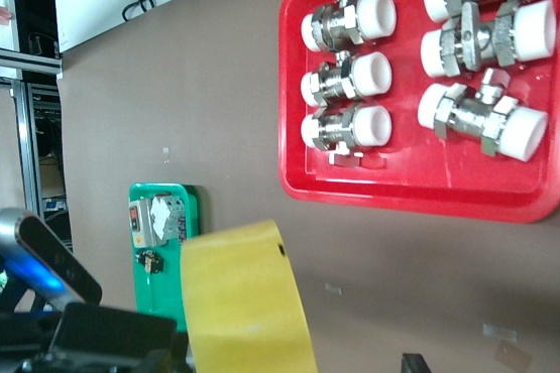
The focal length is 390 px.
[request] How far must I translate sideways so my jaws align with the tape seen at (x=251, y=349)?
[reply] 0.6 inches to the left
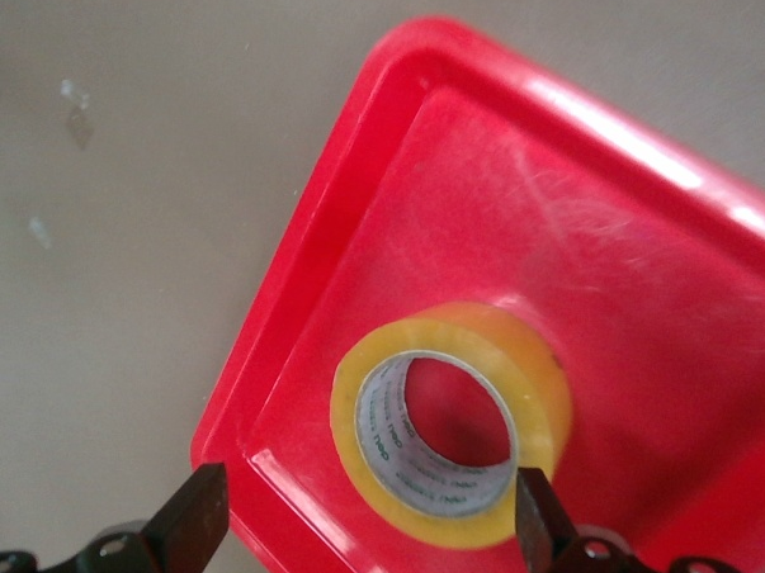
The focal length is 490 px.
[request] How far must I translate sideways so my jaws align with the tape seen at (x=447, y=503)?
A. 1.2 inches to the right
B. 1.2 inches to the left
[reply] A. 1.2 inches to the right
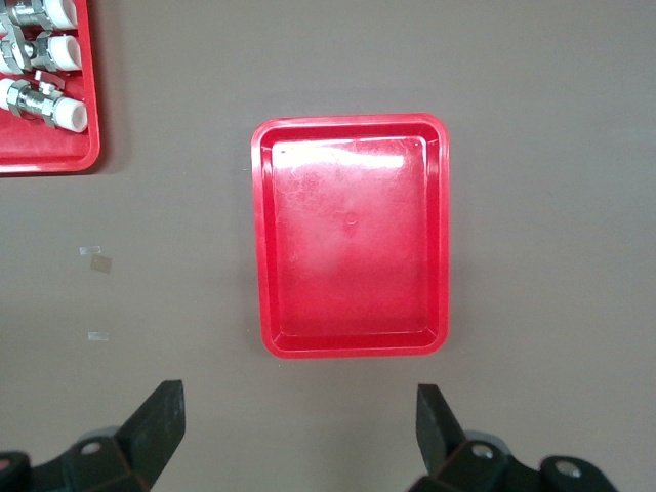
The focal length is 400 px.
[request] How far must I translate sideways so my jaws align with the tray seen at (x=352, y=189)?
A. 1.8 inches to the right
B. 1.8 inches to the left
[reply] A. 1.8 inches to the right
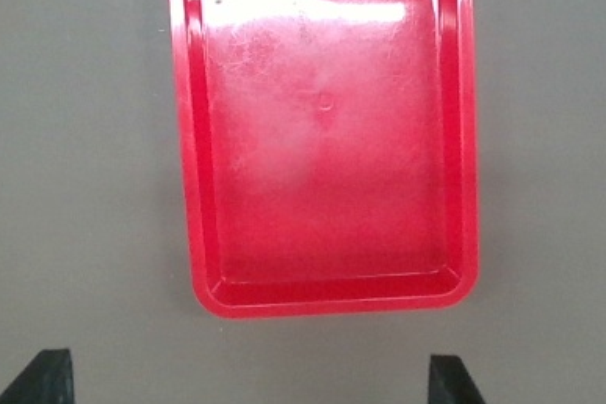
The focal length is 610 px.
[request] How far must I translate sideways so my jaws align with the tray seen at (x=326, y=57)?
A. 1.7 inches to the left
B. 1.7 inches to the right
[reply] B. 1.7 inches to the right
